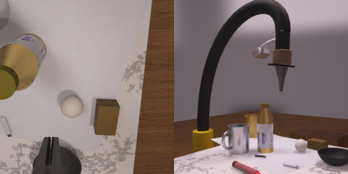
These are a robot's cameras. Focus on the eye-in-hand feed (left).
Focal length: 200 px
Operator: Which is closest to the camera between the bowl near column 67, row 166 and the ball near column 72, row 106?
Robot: ball
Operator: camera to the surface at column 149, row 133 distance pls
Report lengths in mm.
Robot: 1169
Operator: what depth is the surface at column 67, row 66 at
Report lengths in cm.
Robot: 33.2
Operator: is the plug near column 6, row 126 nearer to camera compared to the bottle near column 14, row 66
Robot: nope
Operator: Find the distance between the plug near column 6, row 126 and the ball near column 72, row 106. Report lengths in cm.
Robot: 14.2
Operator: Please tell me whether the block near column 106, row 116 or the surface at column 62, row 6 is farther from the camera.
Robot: block near column 106, row 116
